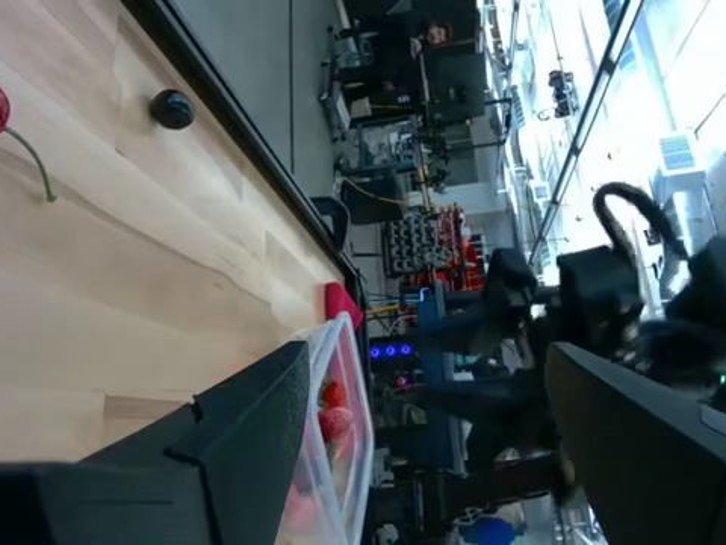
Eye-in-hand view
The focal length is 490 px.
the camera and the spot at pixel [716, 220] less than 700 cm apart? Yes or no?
yes
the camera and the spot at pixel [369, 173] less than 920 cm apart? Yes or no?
yes
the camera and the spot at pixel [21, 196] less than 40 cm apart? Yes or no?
yes
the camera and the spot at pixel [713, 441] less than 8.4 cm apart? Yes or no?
yes
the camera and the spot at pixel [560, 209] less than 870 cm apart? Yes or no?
yes
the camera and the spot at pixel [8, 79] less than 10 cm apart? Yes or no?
no
